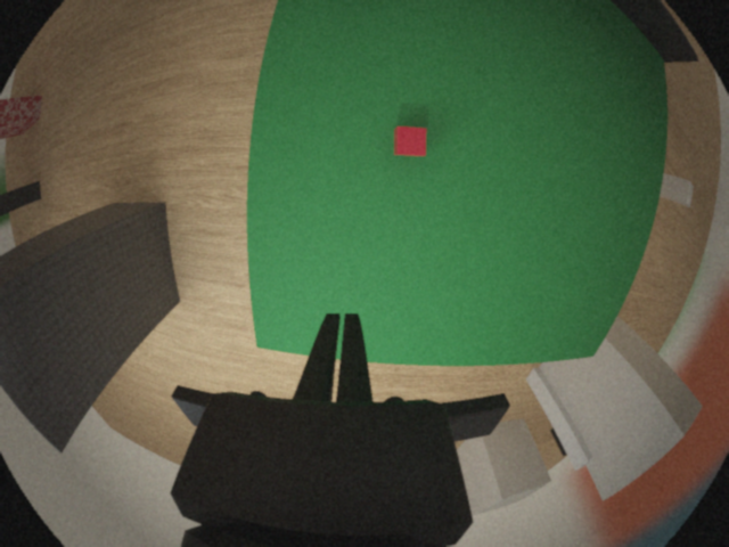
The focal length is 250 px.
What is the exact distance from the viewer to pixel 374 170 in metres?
0.327

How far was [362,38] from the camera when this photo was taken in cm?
24.0

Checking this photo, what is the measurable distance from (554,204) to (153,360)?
2.335m

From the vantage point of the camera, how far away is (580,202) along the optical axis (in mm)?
338

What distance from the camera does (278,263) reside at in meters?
0.384

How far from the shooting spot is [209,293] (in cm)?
111.6

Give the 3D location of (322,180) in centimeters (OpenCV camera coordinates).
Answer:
(-5.8, -12.9, 33.2)

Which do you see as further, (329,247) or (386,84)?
(329,247)

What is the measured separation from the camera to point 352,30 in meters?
0.234

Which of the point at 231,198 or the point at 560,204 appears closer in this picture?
the point at 560,204

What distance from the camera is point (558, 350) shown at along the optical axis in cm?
49.7

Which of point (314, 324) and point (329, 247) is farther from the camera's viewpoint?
point (314, 324)

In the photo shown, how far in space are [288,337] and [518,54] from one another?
0.641 metres

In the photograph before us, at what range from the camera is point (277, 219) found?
35.3 cm

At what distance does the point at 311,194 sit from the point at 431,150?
0.588 feet

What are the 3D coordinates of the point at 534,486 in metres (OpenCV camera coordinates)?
(1.288, 1.606, 1.102)

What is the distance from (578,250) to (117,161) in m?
1.863
